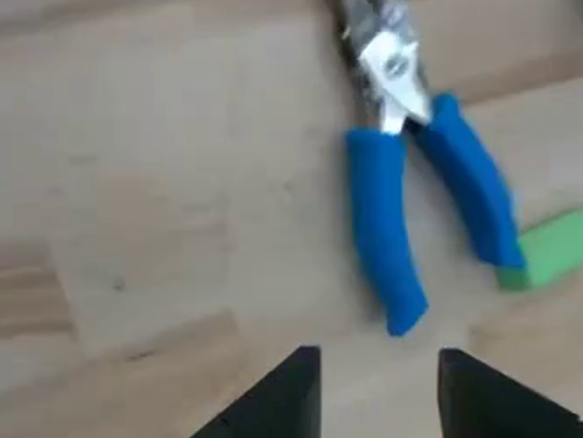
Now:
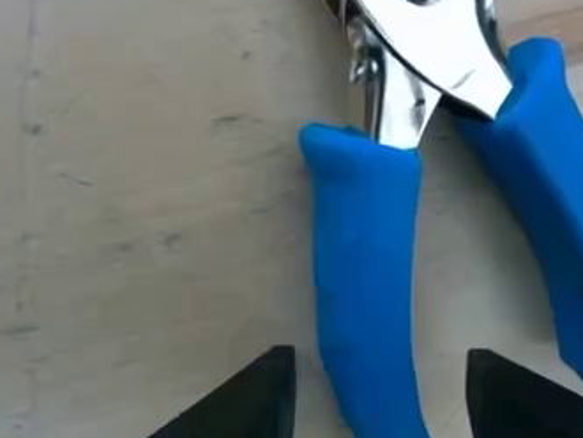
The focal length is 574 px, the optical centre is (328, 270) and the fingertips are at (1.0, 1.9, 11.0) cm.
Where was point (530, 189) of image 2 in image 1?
[447, 160]
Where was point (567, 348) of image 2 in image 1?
[477, 245]
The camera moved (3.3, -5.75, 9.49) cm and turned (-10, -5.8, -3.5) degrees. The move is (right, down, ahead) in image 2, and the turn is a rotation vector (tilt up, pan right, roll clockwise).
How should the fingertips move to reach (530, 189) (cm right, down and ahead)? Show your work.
Same point in image 1: (447, 160)
Lens distortion: small
Without the rotation = (447, 160) rotated by (10, 5.8, 3.5) degrees = (527, 57)
Disparity in y = 57 - 189 = -132 px
Pixels from centre = 57 - 270 = -213 px
Depth = (focal length * move down - pixels from centre * move ahead) / disparity = (574 * (-5.75) - (-213) * 9.49) / (-132) = (-3300.5 - (-2021.37)) / (-132) = -1279.13 / (-132) = 9.7 cm
Right of the camera = (x - centre x) * depth / focal length = (530 - 328) * 9.7 / 574 = 3.4 cm
Down from the camera = (y - centre y) * depth / focal length = (189 - 270) * 9.7 / 574 = -1.4 cm
Offset = (right, down, depth) - fingertips = (3.4, -1.4, 9.7) - (1.0, 1.9, 11.0) = (2.4, -3.3, -1.3) cm
Is that point where the fingertips would close? no
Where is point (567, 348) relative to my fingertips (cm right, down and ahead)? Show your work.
Same point in image 1: (477, 245)
Lens distortion: small
Without the rotation = (477, 245) rotated by (10, 5.8, 3.5) degrees = (550, 152)
Disparity in y = 152 - 348 = -196 px
Pixels from centre = 152 - 270 = -118 px
Depth = (focal length * move down - pixels from centre * move ahead) / disparity = (574 * (-5.75) - (-118) * 9.49) / (-196) = (-3300.5 - (-1119.82)) / (-196) = -2180.68 / (-196) = 11.1 cm
Right of the camera = (x - centre x) * depth / focal length = (567 - 328) * 11.1 / 574 = 4.6 cm
Down from the camera = (y - centre y) * depth / focal length = (348 - 270) * 11.1 / 574 = 1.5 cm
Offset = (right, down, depth) - fingertips = (4.6, 1.5, 11.1) - (1.0, 1.9, 11.0) = (3.6, -0.4, 0.1) cm
Is that point where the fingertips would close? maybe
